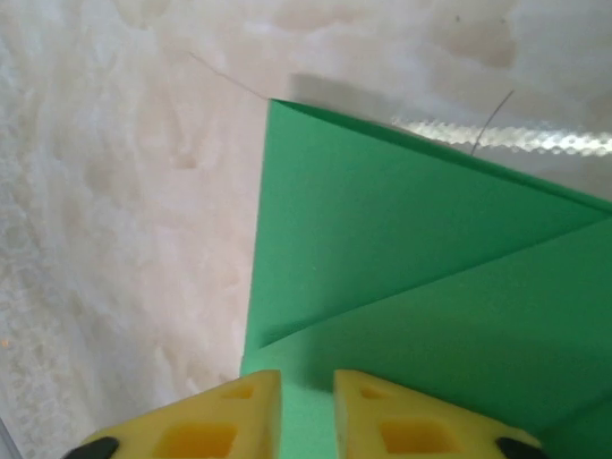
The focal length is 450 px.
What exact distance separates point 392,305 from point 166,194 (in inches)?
3.39

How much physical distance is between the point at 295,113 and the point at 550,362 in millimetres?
63

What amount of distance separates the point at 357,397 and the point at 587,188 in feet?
0.157

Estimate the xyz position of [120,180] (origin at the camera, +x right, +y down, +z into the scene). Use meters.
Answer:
(-0.067, -0.018, 0.160)

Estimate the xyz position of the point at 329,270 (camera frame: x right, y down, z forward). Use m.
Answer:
(0.005, 0.008, 0.092)

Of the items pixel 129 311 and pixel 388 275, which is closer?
pixel 388 275

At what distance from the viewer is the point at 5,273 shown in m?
0.335

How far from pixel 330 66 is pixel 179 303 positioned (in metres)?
0.095

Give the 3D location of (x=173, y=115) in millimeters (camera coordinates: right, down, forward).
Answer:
(-38, -33, 126)

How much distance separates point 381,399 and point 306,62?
0.065 meters

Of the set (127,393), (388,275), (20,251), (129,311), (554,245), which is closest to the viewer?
(554,245)

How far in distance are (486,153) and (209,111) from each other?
0.238ft

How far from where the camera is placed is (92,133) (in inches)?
6.62

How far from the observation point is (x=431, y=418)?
0.070m

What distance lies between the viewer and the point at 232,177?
0.113 metres

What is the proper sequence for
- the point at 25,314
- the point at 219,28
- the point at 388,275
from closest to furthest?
the point at 388,275
the point at 219,28
the point at 25,314

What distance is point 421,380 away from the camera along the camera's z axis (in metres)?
0.081

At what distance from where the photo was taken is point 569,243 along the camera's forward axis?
0.060m

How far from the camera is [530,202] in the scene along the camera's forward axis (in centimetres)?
6.3

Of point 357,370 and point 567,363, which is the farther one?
point 357,370

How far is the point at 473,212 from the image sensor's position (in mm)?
69

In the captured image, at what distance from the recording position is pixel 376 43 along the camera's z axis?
7.7 cm

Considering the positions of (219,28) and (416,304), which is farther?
(219,28)
